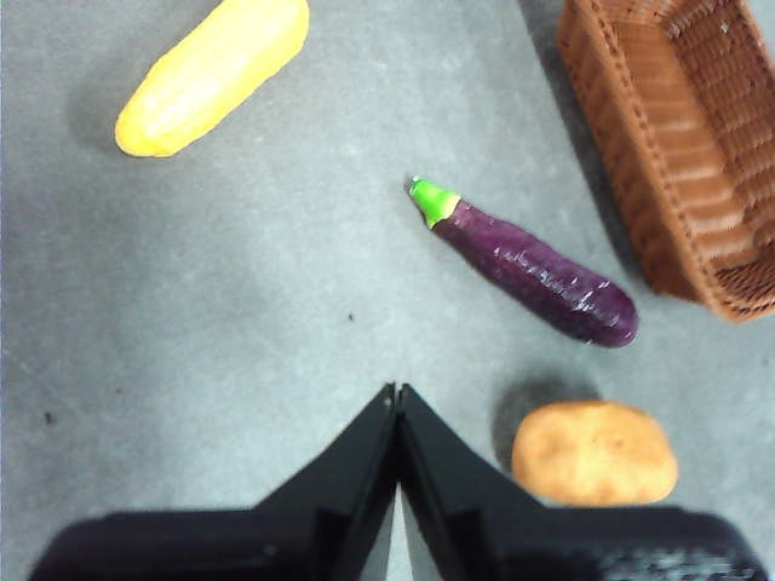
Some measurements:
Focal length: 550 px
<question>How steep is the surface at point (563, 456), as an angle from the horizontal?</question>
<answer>Approx. 58°</answer>
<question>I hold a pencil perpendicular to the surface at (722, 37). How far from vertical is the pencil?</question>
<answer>Approx. 83°</answer>
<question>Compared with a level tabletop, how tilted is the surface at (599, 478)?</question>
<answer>Approx. 16°</answer>
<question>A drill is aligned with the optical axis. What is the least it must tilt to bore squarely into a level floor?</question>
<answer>Approx. 28°</answer>
